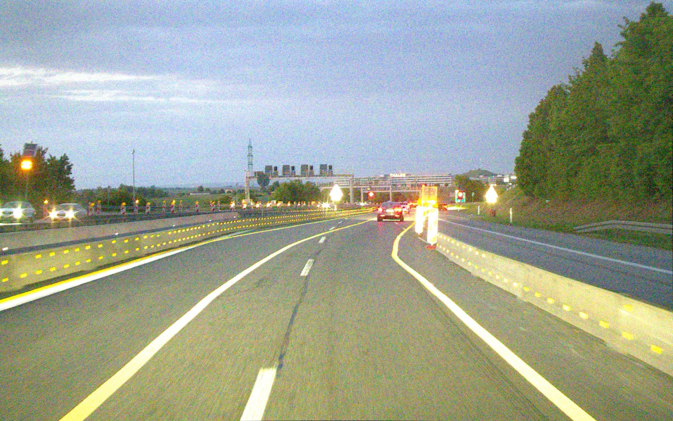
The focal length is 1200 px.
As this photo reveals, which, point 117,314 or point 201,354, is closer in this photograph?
point 201,354

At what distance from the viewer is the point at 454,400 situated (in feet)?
30.3

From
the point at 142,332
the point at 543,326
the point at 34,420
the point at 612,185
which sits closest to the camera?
the point at 34,420

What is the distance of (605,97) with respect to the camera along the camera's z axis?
79.6 metres

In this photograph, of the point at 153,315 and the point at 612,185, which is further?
the point at 612,185

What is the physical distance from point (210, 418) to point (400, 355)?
361 centimetres

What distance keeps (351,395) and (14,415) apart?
2527mm

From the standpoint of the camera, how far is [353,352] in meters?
11.8

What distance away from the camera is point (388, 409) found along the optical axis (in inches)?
342

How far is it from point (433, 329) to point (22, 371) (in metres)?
5.22

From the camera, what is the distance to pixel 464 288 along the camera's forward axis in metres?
20.5

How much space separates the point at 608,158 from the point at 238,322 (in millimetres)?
63372

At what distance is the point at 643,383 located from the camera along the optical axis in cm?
1000

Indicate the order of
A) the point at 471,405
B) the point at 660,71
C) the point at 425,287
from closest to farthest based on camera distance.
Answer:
the point at 471,405 < the point at 425,287 < the point at 660,71

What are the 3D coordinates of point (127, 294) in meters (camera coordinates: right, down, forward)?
(-3.20, 1.35, 18.57)

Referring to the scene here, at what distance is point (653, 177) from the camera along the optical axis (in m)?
60.0

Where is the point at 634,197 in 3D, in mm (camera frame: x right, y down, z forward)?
(16618, -486, 66481)

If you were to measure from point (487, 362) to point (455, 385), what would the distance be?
4.90 feet

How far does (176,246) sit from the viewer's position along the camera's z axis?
34588 mm

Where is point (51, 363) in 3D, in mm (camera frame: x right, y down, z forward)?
(-2549, 1406, 10834)

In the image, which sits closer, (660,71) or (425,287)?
(425,287)

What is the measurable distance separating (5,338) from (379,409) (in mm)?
5623

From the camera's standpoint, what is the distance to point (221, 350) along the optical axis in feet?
39.2
